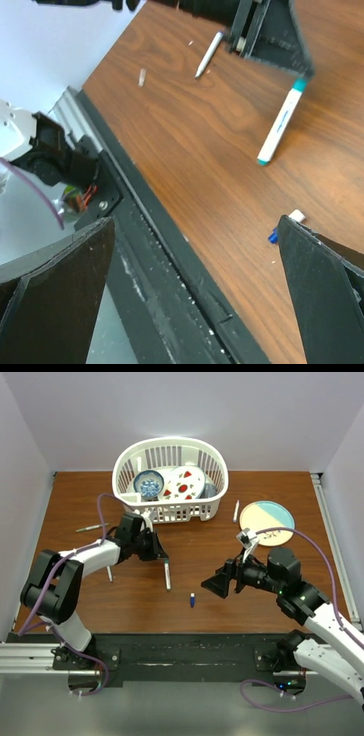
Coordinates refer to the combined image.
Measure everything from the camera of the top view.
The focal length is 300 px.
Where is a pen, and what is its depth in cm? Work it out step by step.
Location: (280, 127)
Opposite edges: (261, 164), (302, 79)
Apparent size = sqrt((302 - 261)^2 + (164 - 79)^2) = 94 px
Actual size ≈ 10.7 cm
Depth = focal length * actual size / apparent size = 300 * 10.7 / 94 = 34.1 cm
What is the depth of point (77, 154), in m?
0.502
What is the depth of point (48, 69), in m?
0.665
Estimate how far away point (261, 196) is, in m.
0.363
